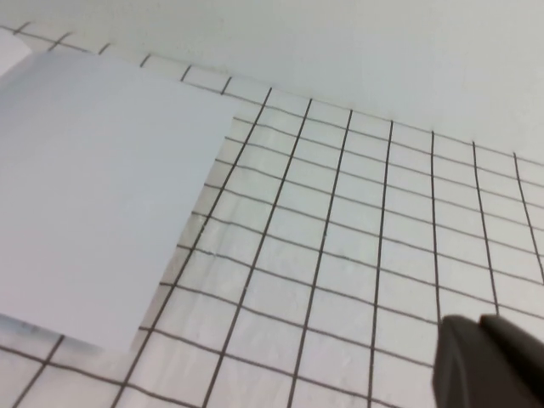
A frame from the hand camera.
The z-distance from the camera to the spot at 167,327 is 33 centimetres.
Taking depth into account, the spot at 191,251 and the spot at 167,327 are 7 centimetres apart.
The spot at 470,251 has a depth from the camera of 45 centimetres.
